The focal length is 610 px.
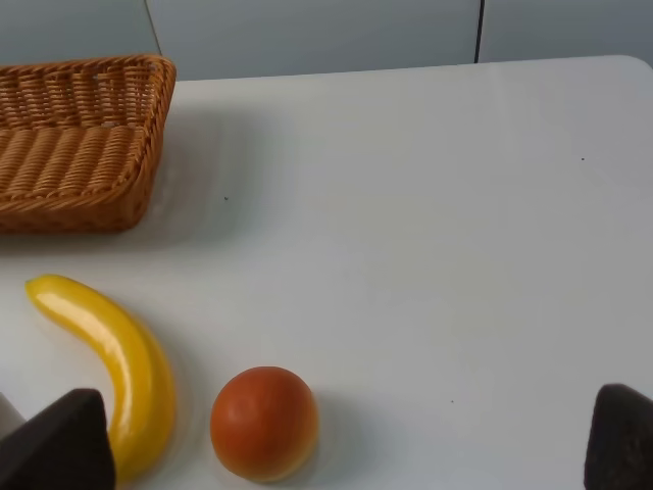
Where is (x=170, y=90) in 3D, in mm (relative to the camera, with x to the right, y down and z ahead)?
(-134, -138, 539)

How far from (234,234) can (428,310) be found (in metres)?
0.174

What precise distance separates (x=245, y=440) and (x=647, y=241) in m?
0.335

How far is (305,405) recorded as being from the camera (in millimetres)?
347

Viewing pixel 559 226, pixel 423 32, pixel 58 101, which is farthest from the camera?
pixel 423 32

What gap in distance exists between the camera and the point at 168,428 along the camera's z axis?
0.373 m

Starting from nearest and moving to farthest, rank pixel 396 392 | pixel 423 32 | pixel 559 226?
pixel 396 392
pixel 559 226
pixel 423 32

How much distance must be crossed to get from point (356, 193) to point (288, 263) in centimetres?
9.6

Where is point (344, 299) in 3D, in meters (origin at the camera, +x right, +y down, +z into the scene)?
(0.015, 0.037, 0.455)

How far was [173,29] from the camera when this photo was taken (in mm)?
753

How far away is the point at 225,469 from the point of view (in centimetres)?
37.6

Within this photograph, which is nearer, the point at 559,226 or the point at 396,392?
the point at 396,392

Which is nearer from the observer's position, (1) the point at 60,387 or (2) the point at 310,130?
(1) the point at 60,387

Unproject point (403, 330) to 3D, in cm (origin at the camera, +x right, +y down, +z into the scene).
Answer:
(5.6, 5.7, 43.2)

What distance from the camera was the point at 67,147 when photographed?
57.3cm

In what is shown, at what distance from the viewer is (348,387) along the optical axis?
1.330 ft

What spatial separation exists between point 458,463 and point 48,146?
459 millimetres

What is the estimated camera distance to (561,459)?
0.361m

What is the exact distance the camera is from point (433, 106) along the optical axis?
0.606 m

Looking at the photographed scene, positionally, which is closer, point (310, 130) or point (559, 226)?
point (559, 226)

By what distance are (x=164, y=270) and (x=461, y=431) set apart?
10.12 inches

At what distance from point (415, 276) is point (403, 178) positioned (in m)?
0.112

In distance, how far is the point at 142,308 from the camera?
1.525 ft
